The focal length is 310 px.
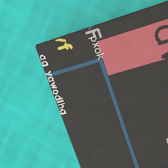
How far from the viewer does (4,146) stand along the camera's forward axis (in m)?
0.22

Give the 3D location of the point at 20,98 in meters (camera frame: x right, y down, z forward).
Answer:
(-0.040, 0.009, 0.204)

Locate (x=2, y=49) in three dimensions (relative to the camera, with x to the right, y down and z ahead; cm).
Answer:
(-5.0, -2.1, 19.9)

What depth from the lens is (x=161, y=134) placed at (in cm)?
16.8

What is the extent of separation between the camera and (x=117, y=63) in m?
0.17

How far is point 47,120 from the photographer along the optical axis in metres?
0.20

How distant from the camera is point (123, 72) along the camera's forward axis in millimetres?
166

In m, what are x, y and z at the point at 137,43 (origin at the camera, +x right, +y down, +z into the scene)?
(0.028, -0.022, 0.159)

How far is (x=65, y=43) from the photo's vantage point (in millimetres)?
172

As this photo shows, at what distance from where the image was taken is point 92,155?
0.607 feet

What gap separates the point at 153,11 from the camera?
152 mm

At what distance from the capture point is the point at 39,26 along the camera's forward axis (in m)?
0.19
